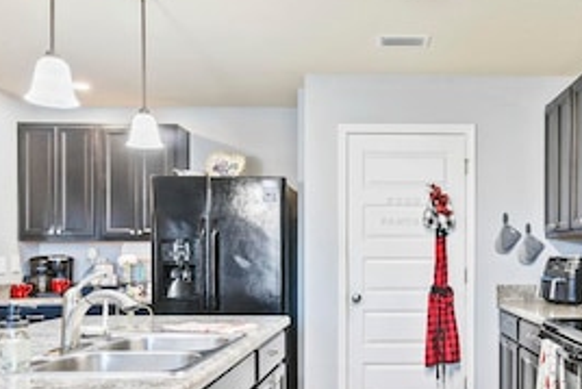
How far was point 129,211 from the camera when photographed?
18.6 feet

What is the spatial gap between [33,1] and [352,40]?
5.33ft

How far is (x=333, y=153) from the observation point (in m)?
4.57

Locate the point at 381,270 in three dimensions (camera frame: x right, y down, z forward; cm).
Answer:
(63, 53, 444)

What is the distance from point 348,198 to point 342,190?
8 cm

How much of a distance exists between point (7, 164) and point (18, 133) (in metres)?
0.28

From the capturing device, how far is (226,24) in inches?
148

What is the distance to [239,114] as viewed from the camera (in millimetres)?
5834

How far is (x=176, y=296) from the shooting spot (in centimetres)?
464

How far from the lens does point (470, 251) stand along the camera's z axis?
14.3 ft

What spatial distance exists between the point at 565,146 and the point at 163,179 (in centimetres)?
267

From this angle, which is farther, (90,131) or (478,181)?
(90,131)

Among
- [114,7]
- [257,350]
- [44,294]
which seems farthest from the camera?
[44,294]

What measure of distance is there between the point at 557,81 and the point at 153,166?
3229 mm

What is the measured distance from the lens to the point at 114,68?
478 centimetres

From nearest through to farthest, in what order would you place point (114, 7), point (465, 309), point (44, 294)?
1. point (114, 7)
2. point (465, 309)
3. point (44, 294)

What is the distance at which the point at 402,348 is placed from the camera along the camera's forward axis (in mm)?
4362

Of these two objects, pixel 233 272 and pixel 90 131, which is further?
pixel 90 131

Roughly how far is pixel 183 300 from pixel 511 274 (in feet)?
7.44

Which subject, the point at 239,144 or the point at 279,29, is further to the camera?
the point at 239,144

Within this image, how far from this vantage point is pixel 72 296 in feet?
7.52

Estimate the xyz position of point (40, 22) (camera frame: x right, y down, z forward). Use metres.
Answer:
(-1.30, -0.90, 3.91)

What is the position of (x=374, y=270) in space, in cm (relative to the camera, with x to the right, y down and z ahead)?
(59, 53, 445)
